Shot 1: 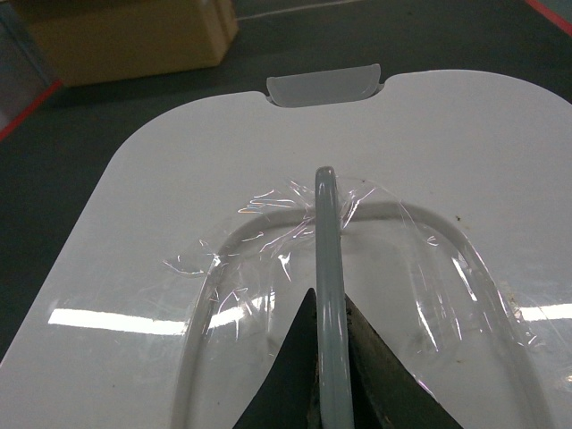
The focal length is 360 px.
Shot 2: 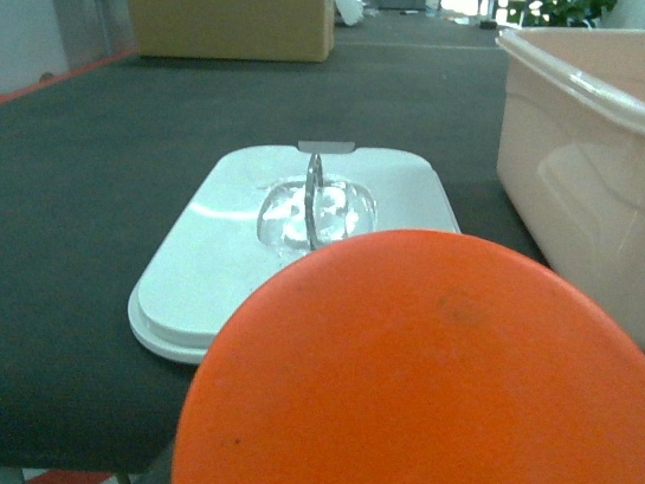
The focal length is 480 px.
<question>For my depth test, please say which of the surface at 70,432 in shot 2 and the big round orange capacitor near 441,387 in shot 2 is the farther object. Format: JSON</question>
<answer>{"result": "surface at 70,432 in shot 2"}</answer>
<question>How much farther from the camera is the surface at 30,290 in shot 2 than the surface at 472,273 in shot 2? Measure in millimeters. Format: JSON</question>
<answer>{"result_mm": 269}</answer>
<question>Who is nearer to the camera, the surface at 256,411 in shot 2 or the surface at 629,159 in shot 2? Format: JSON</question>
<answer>{"result": "surface at 256,411 in shot 2"}</answer>
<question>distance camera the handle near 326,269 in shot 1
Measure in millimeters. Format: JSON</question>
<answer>{"result_mm": 79}</answer>
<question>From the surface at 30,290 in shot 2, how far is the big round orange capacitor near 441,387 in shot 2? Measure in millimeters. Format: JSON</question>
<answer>{"result_mm": 361}</answer>
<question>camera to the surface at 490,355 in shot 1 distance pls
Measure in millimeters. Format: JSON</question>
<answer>{"result_mm": 101}</answer>
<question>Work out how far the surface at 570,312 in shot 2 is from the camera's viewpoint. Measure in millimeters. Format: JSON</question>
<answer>{"result_mm": 72}</answer>
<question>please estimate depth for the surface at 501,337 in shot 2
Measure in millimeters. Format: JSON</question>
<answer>{"result_mm": 69}</answer>
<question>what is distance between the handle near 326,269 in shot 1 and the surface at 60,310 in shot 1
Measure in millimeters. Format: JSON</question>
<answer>{"result_mm": 111}</answer>
